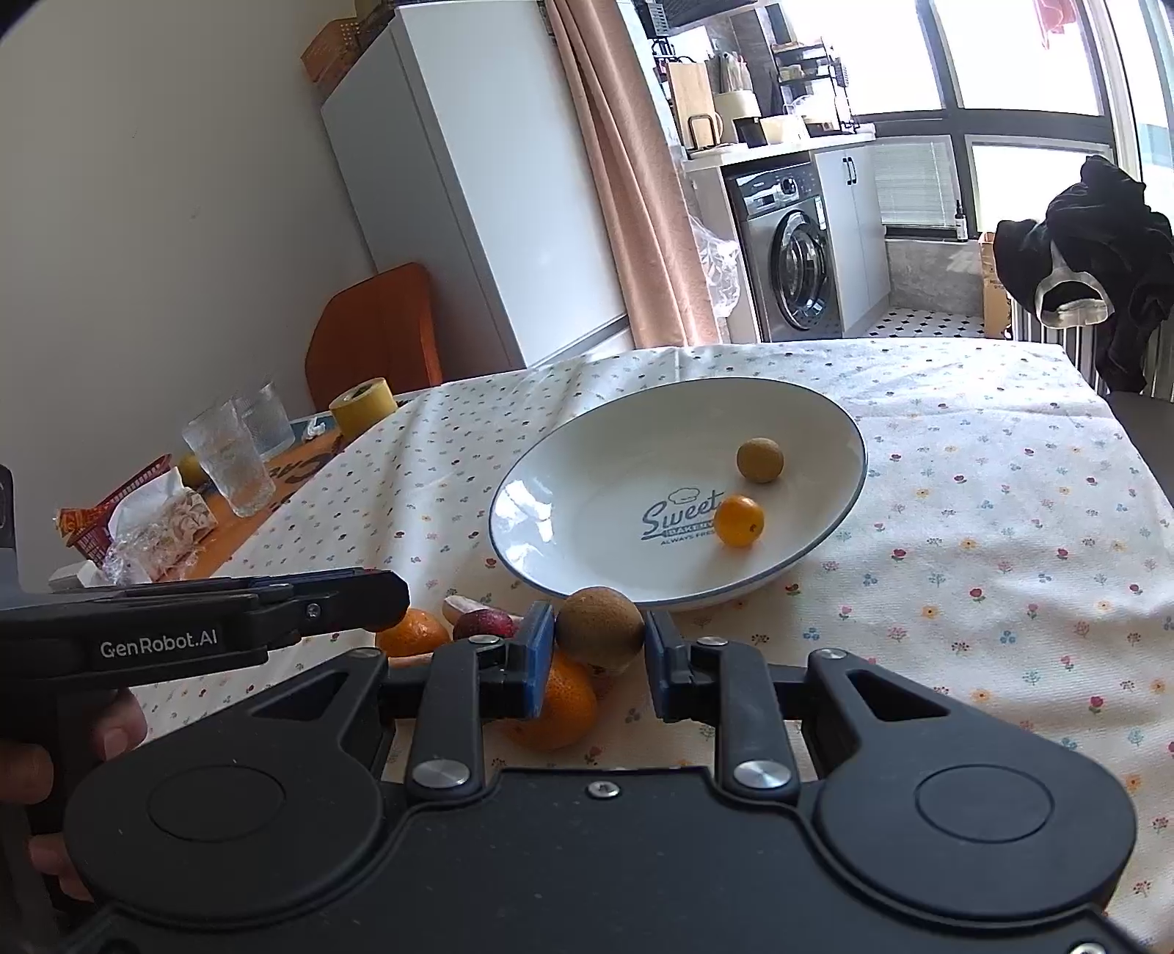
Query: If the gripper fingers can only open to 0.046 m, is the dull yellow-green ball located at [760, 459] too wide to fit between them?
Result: no
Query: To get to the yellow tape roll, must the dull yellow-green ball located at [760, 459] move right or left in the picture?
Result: left
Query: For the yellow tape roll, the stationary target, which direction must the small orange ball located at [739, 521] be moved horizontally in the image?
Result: left
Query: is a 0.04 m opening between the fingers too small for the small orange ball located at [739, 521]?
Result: no
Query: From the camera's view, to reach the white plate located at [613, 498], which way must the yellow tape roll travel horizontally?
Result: right
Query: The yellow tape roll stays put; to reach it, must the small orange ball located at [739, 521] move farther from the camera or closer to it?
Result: farther
